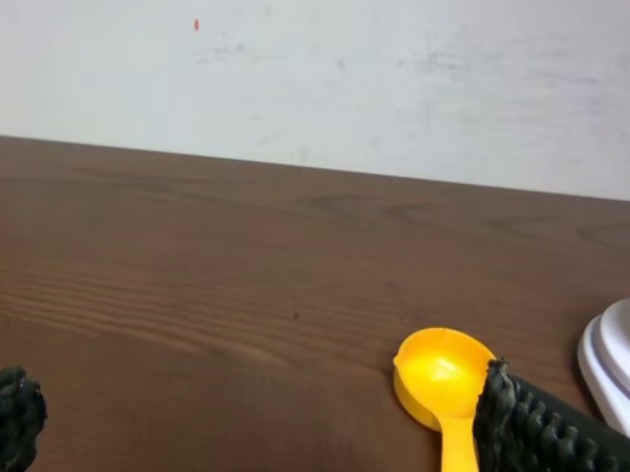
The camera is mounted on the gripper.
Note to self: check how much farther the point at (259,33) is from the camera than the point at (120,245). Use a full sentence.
The offset in depth of the point at (259,33) relative to the point at (120,245) is 128 mm.
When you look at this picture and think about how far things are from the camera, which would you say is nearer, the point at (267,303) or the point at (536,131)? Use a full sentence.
When the point at (267,303) and the point at (536,131) are compared by distance to the camera, the closer is the point at (267,303).
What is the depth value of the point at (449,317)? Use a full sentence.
Measured from the camera, the point at (449,317) is 378 mm away.
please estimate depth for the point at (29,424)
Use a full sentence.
The point at (29,424) has a depth from the camera of 90 mm.
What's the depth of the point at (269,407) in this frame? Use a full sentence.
From the lens, the point at (269,407) is about 286 mm away.
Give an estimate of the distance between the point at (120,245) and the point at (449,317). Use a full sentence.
The distance of the point at (120,245) from the point at (449,317) is about 291 mm.
